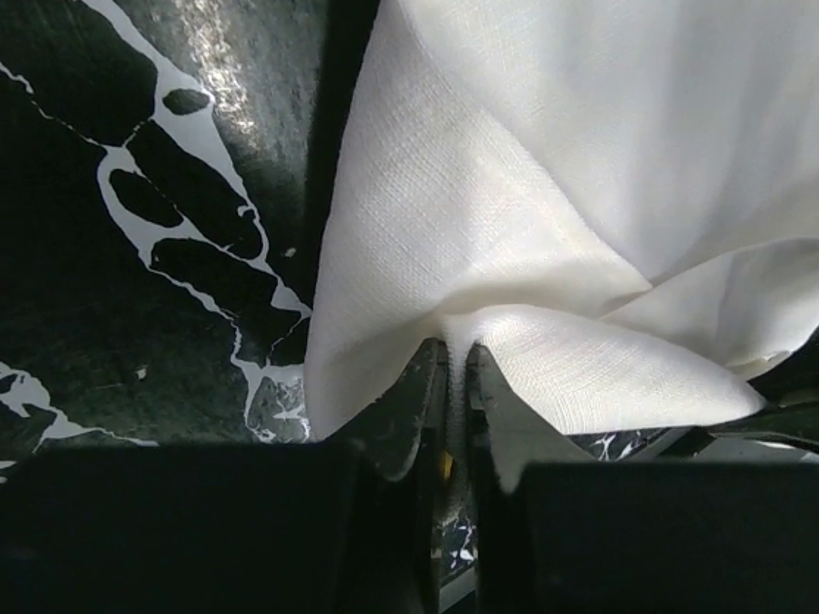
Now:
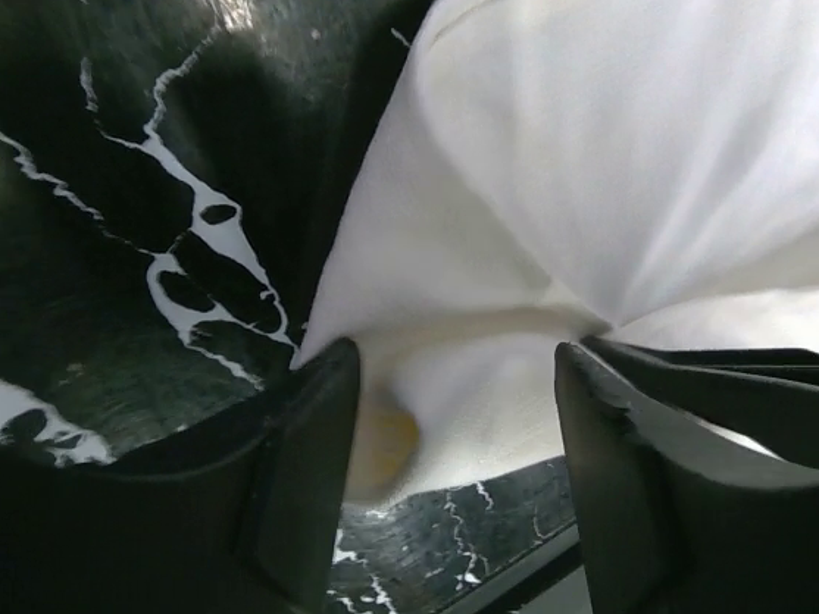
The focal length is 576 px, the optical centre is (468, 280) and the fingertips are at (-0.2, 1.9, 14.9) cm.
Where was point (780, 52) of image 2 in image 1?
out of view
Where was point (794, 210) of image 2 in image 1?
[808, 153]
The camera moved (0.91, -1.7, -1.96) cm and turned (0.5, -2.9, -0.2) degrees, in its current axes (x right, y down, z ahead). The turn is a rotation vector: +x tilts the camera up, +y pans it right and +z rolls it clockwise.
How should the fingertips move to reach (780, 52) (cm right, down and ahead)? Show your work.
Match in image 1: out of view, so can't triangulate
Depth by eye ~ 19.7 cm
Right of the camera ~ 10.8 cm
Down from the camera ~ -7.9 cm
Offset = (right, down, depth) - fingertips = (10.8, -7.9, 19.7) - (-0.2, 1.9, 14.9) = (11.0, -9.8, 4.8) cm
Between the fingers? no
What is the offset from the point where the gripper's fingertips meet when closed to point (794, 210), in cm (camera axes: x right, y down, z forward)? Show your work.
Match in image 1: (808, 153)
Lens distortion: small
Corrected for the turn = (808, 153) rotated by (-0.5, 2.9, 0.2) degrees = (848, 156)
Parallax in x = 848 - 794 = 54 px
Pixels from centre = 848 - 468 = 380 px
Depth = (focal length * move right - pixels from centre * move ahead) / parallax = (576 * 0.91 - 380 * (-1.96)) / 54 = (524.16 - (-744.8)) / 54 = 1268.96 / 54 = 23.5 cm
Right of the camera ~ 13.5 cm
Down from the camera ~ -2.9 cm
Offset = (right, down, depth) - fingertips = (13.5, -2.9, 23.5) - (-0.2, 1.9, 14.9) = (13.7, -4.8, 8.6) cm
Between the fingers? no
